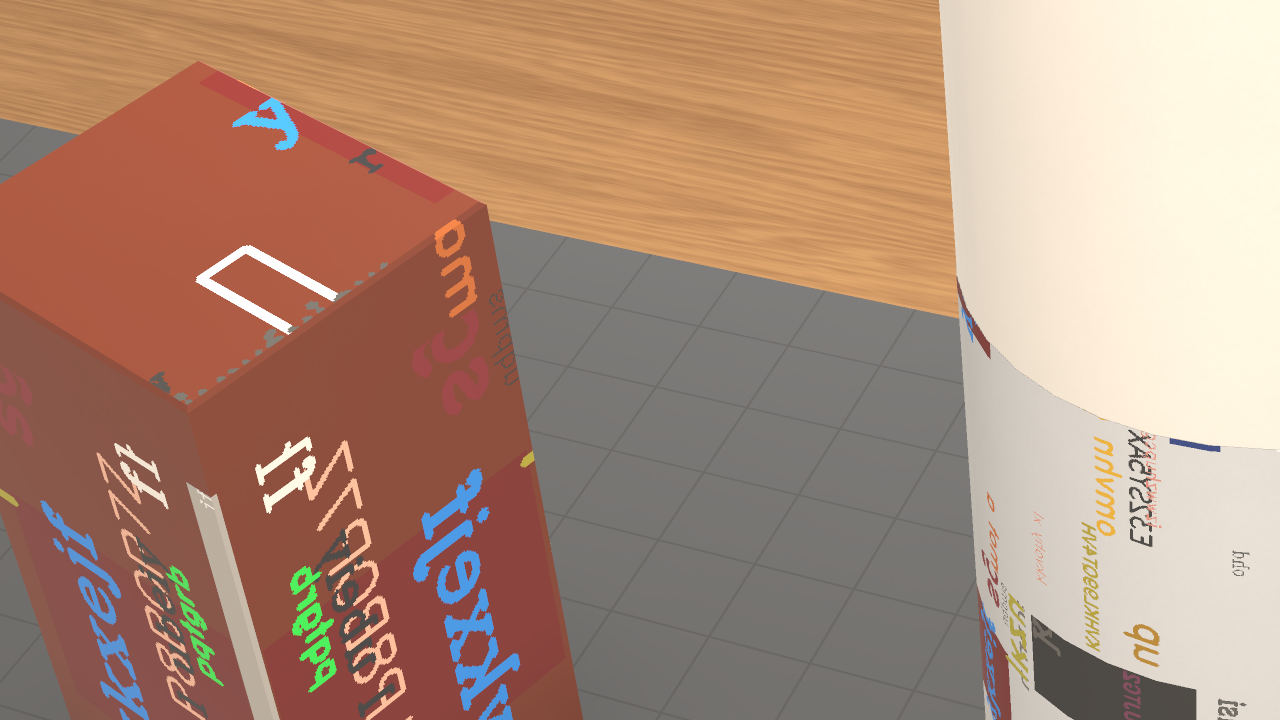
The camera is separated from the spot at pixel [5, 174] by 0.755 m.
The camera is separated from the spot at pixel [99, 175] by 0.516 m.
The camera is separated from the spot at pixel [1158, 107] by 0.367 m.
